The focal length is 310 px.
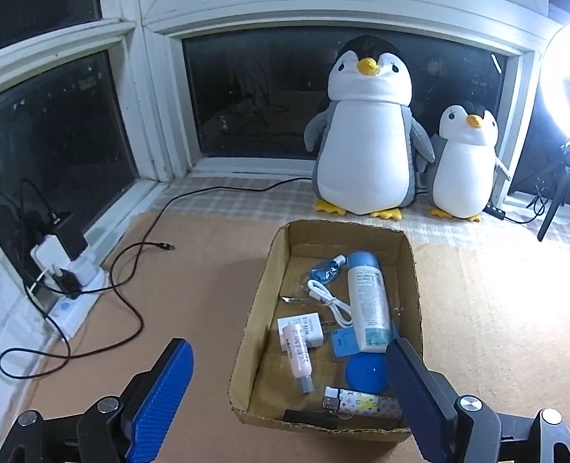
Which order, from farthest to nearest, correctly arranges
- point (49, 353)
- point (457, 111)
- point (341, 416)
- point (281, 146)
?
1. point (281, 146)
2. point (457, 111)
3. point (49, 353)
4. point (341, 416)

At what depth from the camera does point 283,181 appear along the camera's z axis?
634mm

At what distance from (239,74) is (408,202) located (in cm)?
41.3

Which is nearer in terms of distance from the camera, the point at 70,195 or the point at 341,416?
the point at 341,416

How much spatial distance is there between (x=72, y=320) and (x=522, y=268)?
70.5 cm

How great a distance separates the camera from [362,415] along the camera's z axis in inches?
10.03

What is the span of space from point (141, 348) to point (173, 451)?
0.464 feet

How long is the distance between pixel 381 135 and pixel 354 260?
0.202m

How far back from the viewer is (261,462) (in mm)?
229

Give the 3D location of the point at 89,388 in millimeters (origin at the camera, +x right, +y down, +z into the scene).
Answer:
(-243, 185, 286)

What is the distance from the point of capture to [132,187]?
1.999ft

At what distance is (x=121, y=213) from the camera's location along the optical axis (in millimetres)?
549

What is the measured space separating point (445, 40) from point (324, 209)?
0.397 meters

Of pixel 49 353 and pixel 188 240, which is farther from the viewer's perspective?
pixel 188 240

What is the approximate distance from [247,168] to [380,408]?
0.545 meters

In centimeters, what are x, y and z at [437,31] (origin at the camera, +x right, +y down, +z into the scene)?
(24.9, -34.3, 38.9)

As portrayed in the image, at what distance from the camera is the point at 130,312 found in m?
0.379

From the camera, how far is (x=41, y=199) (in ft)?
1.194

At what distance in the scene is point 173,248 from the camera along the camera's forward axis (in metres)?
0.481

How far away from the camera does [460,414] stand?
0.062 m

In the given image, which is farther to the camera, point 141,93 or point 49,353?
point 141,93

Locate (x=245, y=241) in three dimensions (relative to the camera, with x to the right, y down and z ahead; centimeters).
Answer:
(-6.3, 1.5, 48.4)

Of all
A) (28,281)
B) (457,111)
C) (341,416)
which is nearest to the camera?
(341,416)
